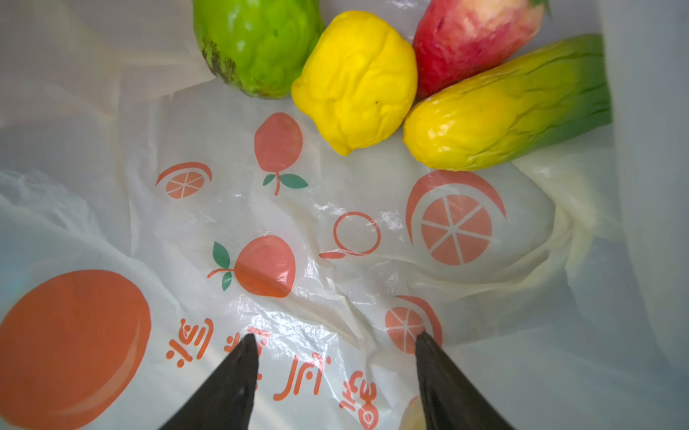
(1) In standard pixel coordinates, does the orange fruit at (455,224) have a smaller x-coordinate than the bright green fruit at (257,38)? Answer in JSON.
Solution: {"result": "no"}
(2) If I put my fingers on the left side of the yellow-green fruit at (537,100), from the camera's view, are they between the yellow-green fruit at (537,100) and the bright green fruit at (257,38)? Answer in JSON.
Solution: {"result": "yes"}
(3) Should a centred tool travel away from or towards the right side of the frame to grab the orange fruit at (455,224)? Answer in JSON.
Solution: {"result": "towards"}
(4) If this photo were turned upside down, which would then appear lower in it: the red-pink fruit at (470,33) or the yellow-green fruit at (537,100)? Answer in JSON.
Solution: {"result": "the red-pink fruit"}
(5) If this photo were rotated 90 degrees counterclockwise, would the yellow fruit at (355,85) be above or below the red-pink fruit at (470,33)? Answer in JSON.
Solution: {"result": "below"}
